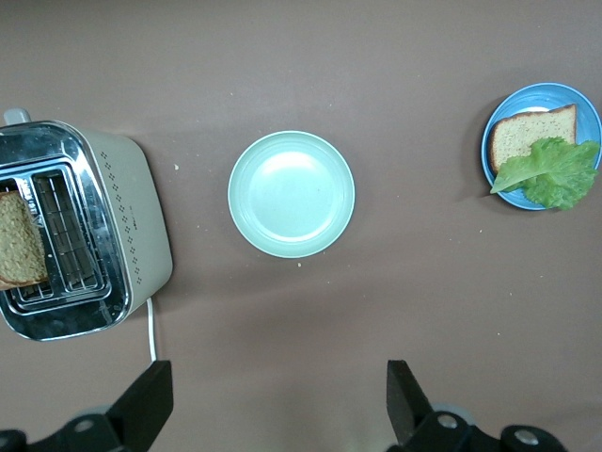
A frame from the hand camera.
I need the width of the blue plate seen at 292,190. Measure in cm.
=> 20 cm
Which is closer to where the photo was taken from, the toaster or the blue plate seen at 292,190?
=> the toaster
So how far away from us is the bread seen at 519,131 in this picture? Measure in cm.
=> 58 cm
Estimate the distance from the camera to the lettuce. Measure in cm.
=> 57 cm
